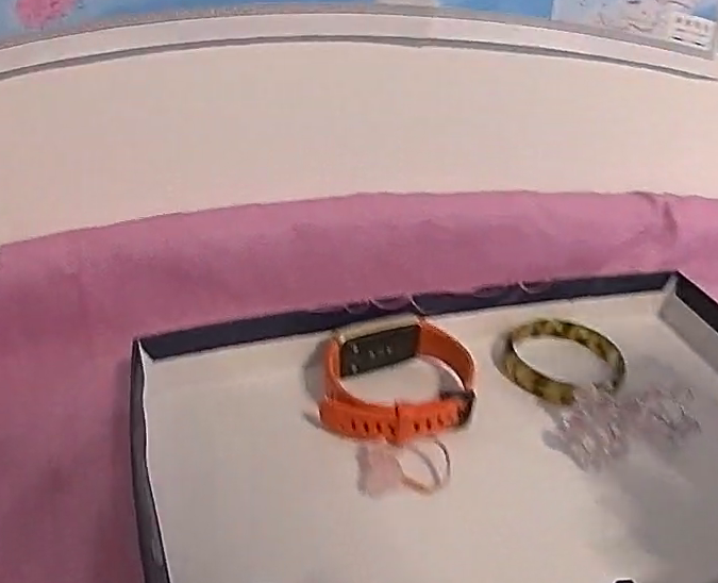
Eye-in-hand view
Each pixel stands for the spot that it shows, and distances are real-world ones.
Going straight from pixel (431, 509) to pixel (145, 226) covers 223mm.
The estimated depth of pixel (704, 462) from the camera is 257mm.
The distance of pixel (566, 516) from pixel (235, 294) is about 218mm.
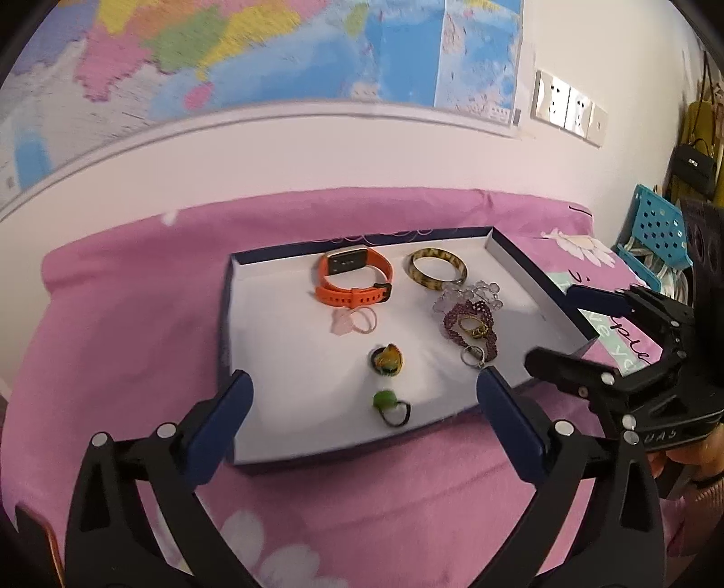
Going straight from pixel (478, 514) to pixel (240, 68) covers 426mm.
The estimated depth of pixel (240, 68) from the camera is 200mm.
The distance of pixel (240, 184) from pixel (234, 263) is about 117mm.
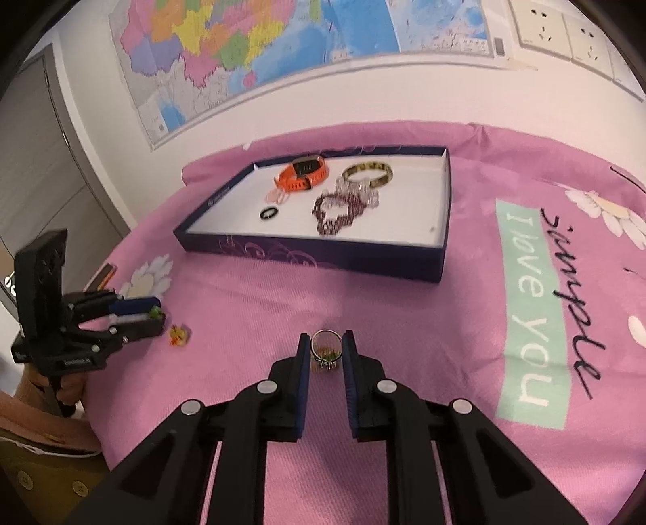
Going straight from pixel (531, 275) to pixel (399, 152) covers 210mm.
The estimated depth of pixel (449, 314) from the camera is 138mm.
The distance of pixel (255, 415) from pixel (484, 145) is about 386mm.
